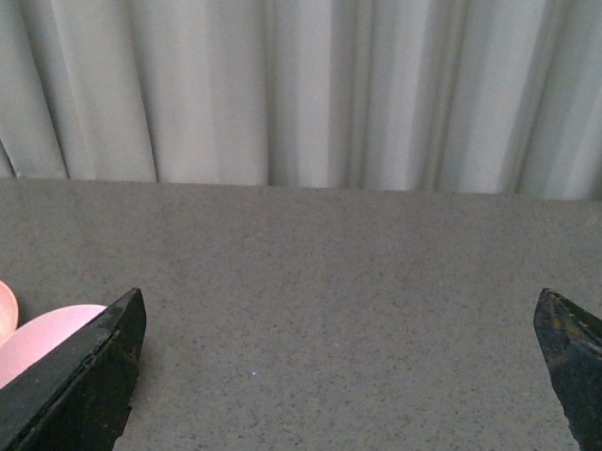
Q: how far are the fingertips from the plate at (42,334)? Answer: Around 42cm.
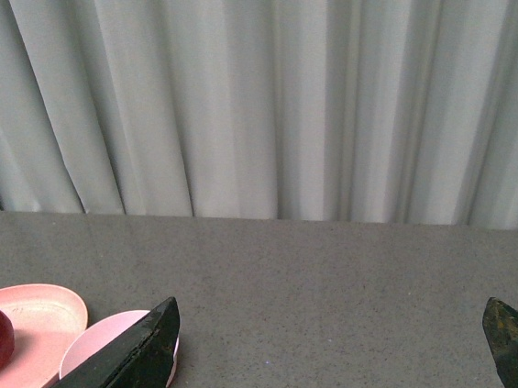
Q: how far are the fingertips from the bowl at (106,329)? Answer: Around 42cm.
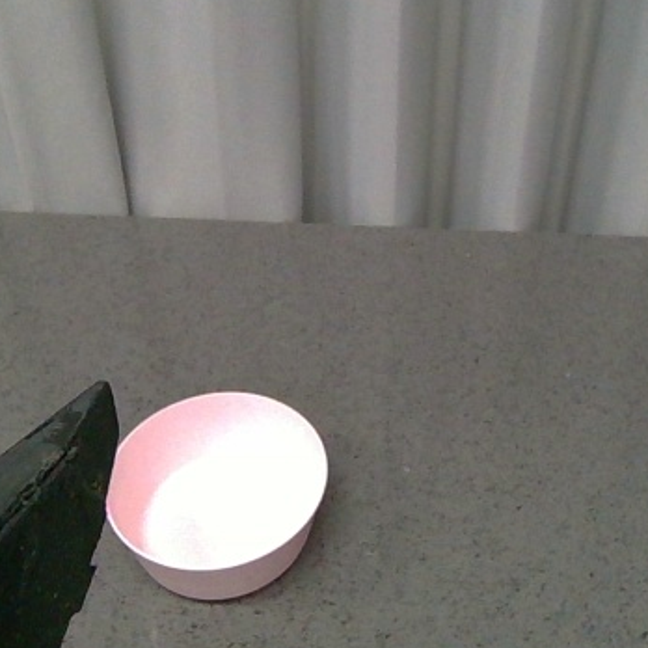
Q: how far are the fingertips from the bowl at (218,481)? Answer: Around 39cm.
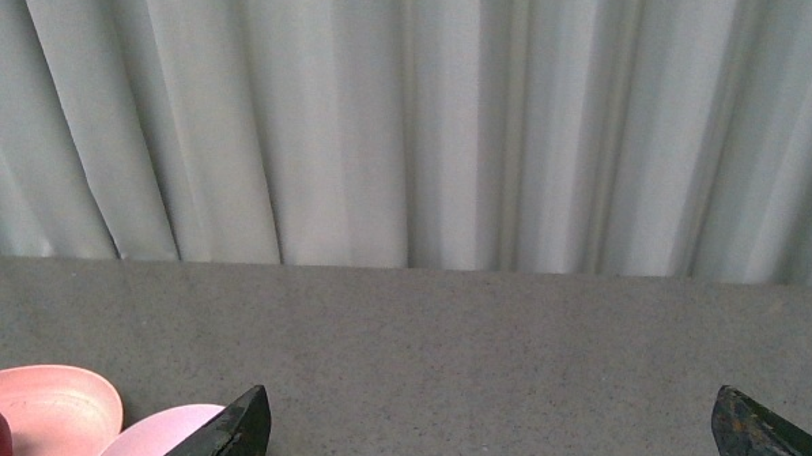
Q: how far are the fingertips from the plate at (155,434)? Answer: Around 42cm.
